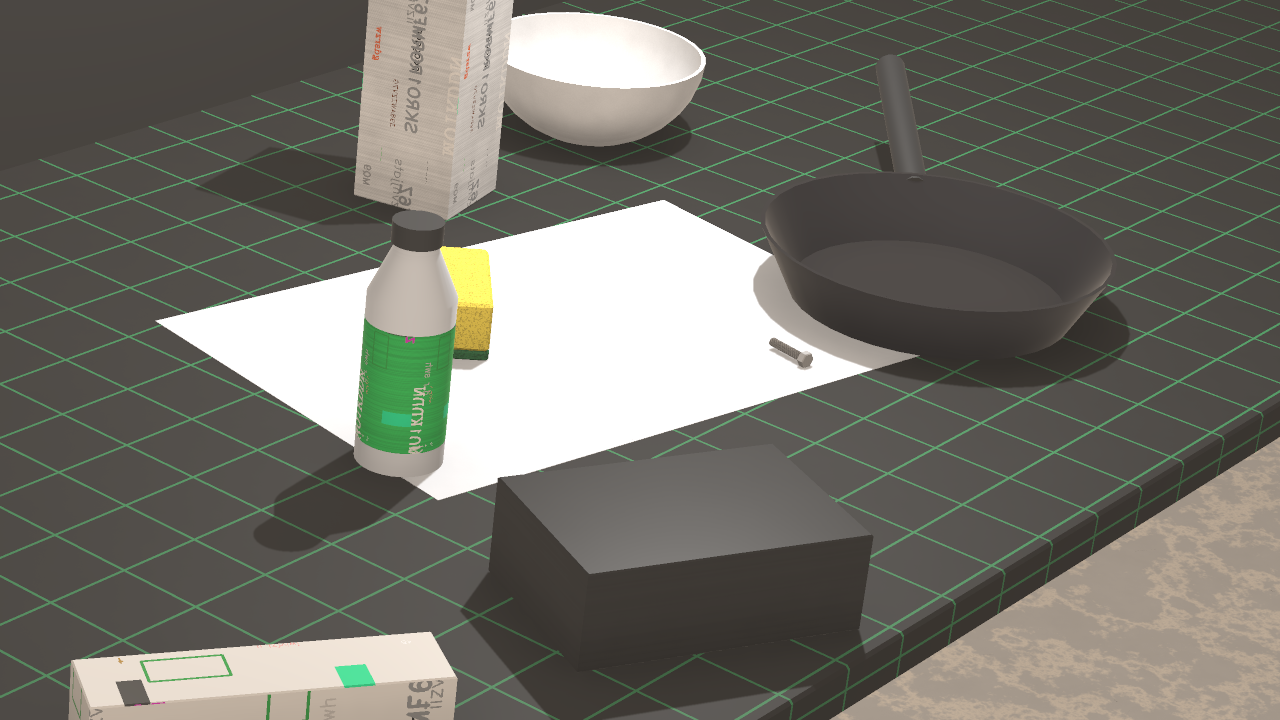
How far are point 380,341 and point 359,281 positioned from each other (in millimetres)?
286

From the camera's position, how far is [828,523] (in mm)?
1757

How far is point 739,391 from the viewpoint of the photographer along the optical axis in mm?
2039

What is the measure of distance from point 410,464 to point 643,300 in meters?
0.32

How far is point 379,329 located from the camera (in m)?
1.85

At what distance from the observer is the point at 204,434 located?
190.4 centimetres

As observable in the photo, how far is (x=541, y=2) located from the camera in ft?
9.36

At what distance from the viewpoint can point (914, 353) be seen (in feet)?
6.95

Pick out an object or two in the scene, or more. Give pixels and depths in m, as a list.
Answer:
- bolt (799, 356): 2.080 m
- bowl (598, 63): 2.486 m

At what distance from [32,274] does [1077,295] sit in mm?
693

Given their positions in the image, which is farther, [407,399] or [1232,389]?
[1232,389]

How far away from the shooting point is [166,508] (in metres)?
1.82

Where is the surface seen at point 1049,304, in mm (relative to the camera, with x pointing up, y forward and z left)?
(38, 2211, -277)

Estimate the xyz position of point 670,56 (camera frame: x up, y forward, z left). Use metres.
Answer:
(0.229, 2.464, -0.023)

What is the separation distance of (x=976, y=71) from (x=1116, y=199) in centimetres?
27.3

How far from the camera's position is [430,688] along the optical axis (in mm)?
1609

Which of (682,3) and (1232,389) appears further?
(682,3)

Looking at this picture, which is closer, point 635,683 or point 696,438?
point 635,683
